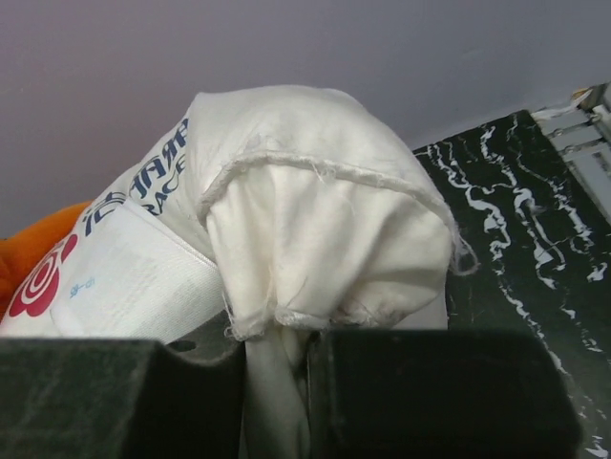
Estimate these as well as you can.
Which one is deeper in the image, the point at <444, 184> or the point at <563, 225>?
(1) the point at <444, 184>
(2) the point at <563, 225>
1

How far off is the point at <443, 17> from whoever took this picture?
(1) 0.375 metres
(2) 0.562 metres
1

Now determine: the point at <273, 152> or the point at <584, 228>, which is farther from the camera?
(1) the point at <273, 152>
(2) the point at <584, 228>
2

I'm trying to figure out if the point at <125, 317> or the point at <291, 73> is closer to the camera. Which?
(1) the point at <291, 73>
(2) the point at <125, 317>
2

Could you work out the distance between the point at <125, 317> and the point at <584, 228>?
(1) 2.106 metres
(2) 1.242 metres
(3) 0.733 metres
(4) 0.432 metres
4

